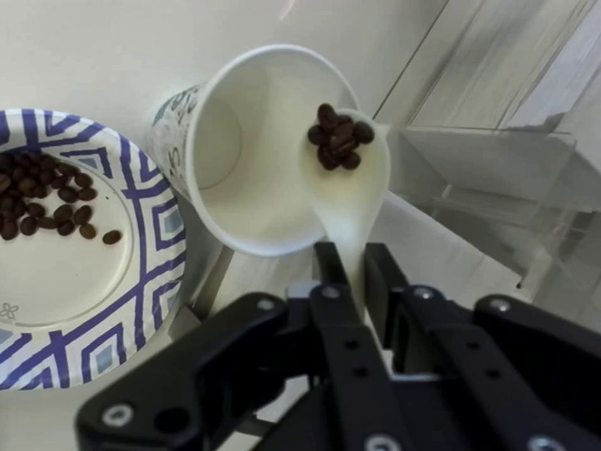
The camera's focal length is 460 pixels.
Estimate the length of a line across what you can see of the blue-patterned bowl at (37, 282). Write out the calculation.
Physical size ≈ 14.2 cm
Opposite edges: (23, 109), (23, 389)
Size in pixels = 389 − 109 = 280 px
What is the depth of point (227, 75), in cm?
17.5
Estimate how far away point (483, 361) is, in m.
0.092
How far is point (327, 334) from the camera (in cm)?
10.0
